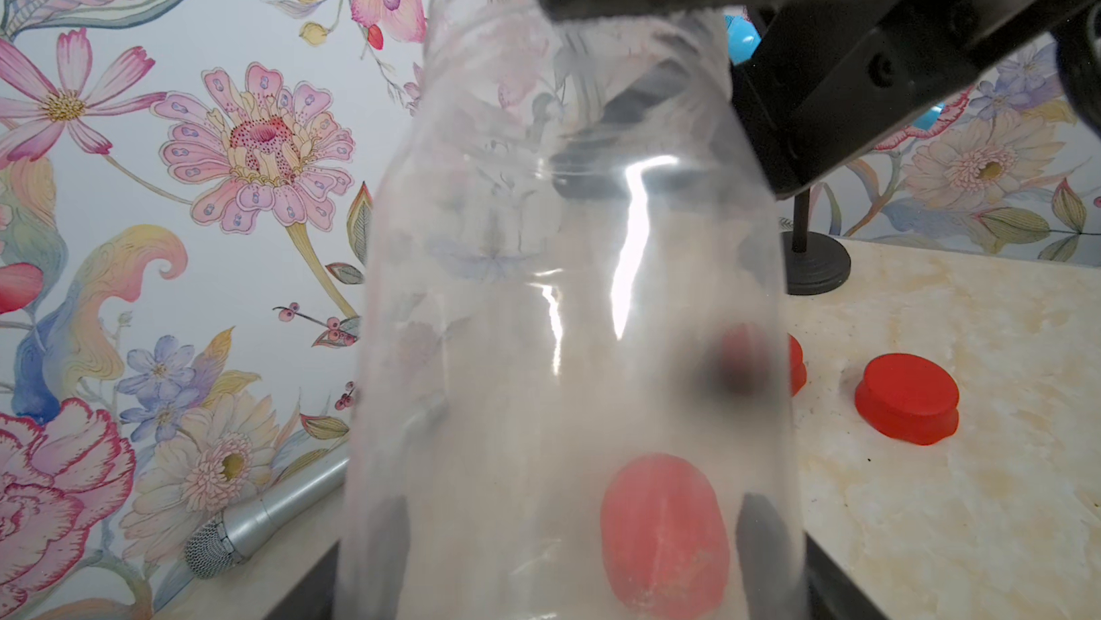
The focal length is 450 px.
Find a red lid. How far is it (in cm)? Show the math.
Location: (907, 393)
Edges: (899, 438), (919, 357)
Size in pixels = √((919 − 899)² + (438 − 357)²) = 83 px
Actual size ≈ 7.0 cm
Depth = focal length × actual size / size in pixels = 450 × 7.0 / 83 = 38.0 cm
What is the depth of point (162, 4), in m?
0.339
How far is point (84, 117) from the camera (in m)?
0.315
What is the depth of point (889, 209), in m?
0.619
